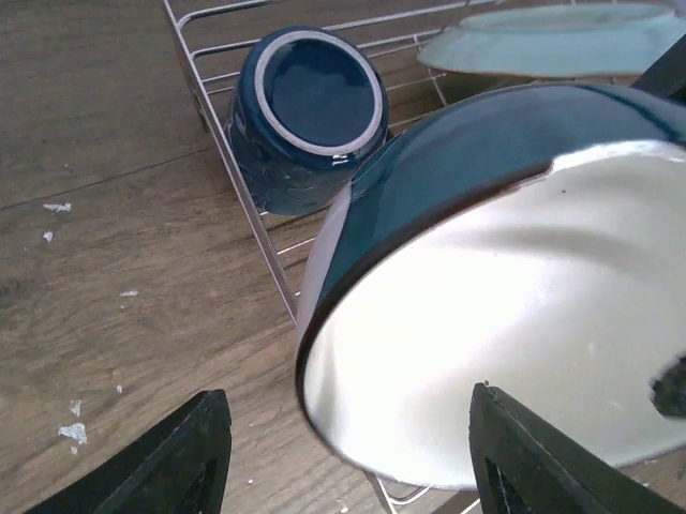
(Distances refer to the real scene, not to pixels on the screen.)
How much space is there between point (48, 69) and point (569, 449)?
14.05 inches

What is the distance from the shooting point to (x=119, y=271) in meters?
0.272

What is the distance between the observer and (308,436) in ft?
0.966

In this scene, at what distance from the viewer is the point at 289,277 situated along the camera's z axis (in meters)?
0.310

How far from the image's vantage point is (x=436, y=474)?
118 millimetres

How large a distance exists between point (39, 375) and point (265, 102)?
209mm

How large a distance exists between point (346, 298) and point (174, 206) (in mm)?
256

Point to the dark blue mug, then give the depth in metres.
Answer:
(306, 107), 0.215 metres

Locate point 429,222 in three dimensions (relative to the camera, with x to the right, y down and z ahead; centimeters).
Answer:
(1.2, -0.6, 6.1)

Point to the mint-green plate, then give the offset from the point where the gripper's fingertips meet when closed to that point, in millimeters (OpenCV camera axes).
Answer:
(547,43), offset (121, -167, 157)

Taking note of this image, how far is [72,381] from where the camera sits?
0.828 ft

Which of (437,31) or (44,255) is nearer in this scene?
(44,255)

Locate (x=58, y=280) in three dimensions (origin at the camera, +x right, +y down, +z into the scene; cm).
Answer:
(-18.1, 1.2, 26.0)

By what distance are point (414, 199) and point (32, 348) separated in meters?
0.277

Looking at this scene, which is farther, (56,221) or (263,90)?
(56,221)

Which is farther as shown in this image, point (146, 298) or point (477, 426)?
point (146, 298)

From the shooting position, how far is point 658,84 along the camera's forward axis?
0.395ft

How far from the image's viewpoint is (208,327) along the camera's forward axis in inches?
11.21

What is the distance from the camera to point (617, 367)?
0.112 metres
